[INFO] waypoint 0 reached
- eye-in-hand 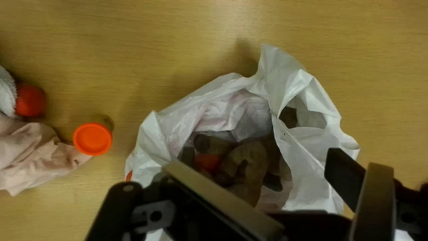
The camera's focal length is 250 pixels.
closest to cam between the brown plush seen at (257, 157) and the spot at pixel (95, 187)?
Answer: the brown plush seen at (257, 157)
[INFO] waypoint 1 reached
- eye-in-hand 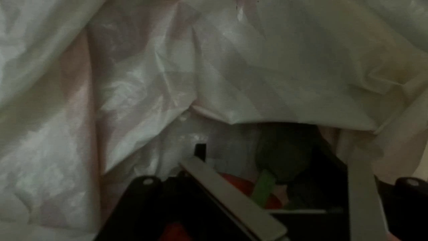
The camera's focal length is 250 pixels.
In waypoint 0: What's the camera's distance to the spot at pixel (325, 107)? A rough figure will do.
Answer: 0.30 metres
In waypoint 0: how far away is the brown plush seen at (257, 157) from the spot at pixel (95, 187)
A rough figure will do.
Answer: 0.30 metres
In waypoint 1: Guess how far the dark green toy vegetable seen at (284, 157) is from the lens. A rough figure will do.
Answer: 0.17 metres
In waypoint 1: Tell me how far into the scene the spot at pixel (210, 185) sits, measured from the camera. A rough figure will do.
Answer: 0.10 metres
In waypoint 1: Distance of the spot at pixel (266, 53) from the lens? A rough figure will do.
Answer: 0.17 metres
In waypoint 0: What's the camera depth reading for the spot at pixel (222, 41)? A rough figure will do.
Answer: 0.38 metres
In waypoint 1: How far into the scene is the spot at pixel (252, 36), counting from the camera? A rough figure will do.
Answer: 0.17 metres
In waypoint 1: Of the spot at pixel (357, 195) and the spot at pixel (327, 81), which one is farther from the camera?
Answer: the spot at pixel (327, 81)
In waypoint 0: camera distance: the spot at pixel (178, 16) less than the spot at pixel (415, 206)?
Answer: no
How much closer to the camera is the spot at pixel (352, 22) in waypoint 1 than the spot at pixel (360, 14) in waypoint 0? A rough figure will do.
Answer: 0.23 metres
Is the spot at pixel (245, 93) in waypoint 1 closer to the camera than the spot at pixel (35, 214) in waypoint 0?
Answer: yes
